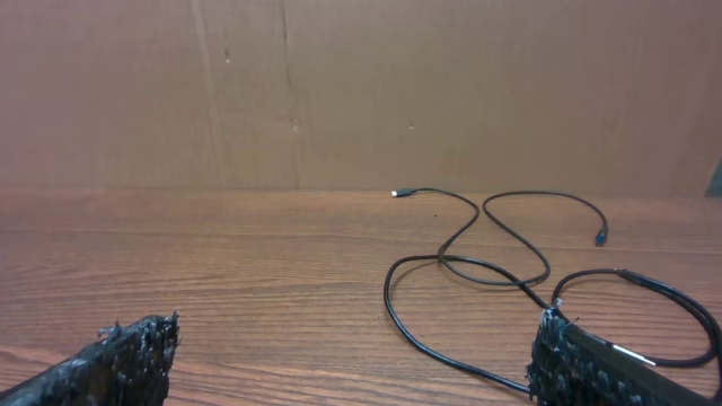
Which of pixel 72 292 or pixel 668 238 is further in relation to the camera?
pixel 668 238

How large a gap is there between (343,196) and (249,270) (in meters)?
0.230

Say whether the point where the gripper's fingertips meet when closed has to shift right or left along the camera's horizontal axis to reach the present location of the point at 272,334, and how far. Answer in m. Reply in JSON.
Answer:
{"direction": "left", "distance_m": 0.080}

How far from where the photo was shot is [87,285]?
1.376ft

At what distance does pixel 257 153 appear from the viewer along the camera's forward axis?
639 millimetres

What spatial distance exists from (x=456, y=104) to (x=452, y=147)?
0.069 metres

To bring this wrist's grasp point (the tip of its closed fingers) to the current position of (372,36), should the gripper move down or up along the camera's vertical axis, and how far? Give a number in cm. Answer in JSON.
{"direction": "up", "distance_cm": 28.0}

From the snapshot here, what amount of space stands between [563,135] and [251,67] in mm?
504

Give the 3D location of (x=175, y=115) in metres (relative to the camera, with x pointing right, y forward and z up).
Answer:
(-0.315, 0.628, 0.148)

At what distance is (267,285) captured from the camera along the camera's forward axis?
1.348 ft

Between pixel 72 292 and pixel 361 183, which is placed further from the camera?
pixel 361 183

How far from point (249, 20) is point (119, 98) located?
277 millimetres

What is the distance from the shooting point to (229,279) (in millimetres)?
424

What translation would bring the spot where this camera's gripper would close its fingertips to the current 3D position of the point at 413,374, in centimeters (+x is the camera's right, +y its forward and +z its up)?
(4.6, 20.4, -10.7)

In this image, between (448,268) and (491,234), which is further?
(491,234)

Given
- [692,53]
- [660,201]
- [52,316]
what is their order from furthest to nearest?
[660,201] → [692,53] → [52,316]

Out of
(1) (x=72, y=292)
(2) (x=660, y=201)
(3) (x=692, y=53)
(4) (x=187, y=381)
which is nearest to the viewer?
(4) (x=187, y=381)

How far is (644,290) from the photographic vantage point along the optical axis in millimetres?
382

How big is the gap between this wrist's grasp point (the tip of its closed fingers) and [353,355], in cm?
24.5

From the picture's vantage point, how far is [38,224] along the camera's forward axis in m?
0.563

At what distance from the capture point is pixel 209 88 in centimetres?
60.2

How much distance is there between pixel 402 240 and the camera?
487 mm

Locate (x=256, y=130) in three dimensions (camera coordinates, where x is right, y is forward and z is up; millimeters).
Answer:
(-172, 622, 121)

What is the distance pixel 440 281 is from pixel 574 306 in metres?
0.134

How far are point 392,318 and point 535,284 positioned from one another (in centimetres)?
16.8

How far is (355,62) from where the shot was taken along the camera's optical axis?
1.837 ft

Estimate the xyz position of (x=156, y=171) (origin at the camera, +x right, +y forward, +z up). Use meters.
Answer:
(-0.374, 0.676, 0.055)
